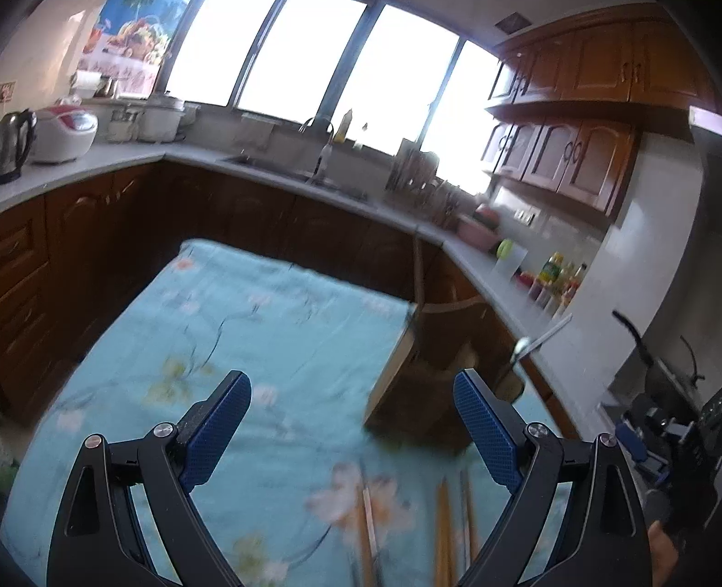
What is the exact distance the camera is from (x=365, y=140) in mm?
1643

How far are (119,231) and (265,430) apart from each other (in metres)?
1.173

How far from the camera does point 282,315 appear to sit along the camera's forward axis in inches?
17.27

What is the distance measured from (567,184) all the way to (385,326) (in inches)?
39.92

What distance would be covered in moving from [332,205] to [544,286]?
38.64 inches

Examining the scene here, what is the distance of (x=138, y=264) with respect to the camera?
3.613 ft

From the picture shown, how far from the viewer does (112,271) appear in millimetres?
872

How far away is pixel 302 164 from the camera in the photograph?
1.579 meters

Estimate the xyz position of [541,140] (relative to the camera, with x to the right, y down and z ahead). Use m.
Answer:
(0.915, -0.765, 1.053)

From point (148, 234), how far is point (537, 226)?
211.4 cm

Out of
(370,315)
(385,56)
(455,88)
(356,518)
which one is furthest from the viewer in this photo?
(455,88)

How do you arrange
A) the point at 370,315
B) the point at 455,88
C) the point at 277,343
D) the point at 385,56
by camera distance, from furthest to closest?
the point at 455,88
the point at 385,56
the point at 370,315
the point at 277,343

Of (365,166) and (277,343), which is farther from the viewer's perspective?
(365,166)

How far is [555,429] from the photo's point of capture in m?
0.432

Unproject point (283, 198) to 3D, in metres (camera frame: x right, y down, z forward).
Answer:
(-0.335, -0.417, 1.156)

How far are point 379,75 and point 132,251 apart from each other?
182.1 cm

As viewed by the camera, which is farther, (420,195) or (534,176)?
(420,195)

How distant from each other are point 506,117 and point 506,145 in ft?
0.800

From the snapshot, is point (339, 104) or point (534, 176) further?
point (339, 104)

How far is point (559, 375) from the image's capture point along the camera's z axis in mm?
528

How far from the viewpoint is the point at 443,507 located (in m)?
0.238

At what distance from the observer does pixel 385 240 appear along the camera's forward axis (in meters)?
1.293

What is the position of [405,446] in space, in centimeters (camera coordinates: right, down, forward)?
(5.5, 18.6, 30.7)
